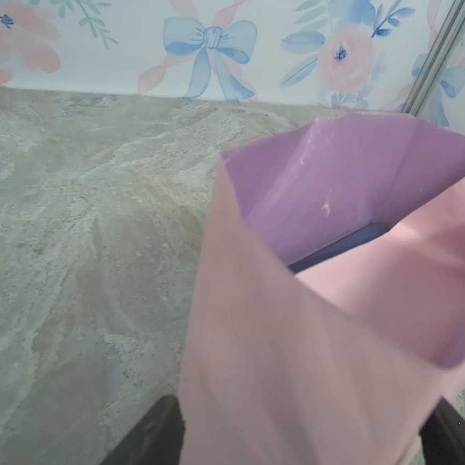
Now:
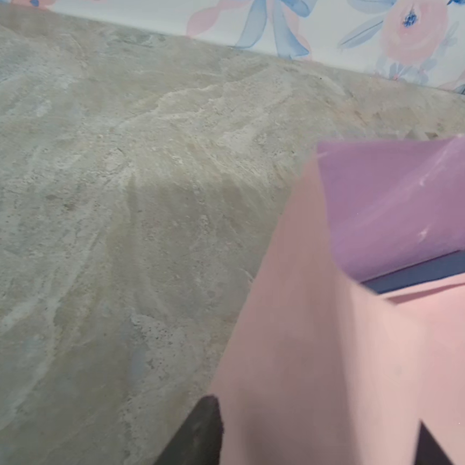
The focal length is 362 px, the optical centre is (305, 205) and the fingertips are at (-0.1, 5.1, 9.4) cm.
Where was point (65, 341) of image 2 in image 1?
[44, 365]
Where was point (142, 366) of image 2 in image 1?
[118, 377]
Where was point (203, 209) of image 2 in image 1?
[164, 238]
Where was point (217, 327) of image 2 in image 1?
[185, 336]
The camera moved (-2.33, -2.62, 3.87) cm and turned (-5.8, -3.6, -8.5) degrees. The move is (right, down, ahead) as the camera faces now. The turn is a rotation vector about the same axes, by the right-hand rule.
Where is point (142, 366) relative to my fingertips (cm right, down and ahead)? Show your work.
Match in image 1: (118, 377)
Lens distortion: small
Corrected for the turn = (118, 377) rotated by (5.8, 3.6, 8.5) degrees = (133, 304)
Shift in y = 304 - 366 = -62 px
Pixels from centre = 304 - 205 = 99 px
Depth = (focal length × move down - pixels from centre × move ahead) / shift = (362 × (-2.62) - 99 × 3.87) / (-62) = (-948.44 - 383.13) / (-62) = -1331.57 / (-62) = 21.5 cm
Right of the camera ≈ -9.7 cm
Down from the camera ≈ 8.9 cm
Offset = (right, down, depth) - fingertips = (-9.7, 8.9, 21.5) - (-0.1, 5.1, 9.4) = (-9.6, 3.8, 12.1) cm
Between the fingers? no
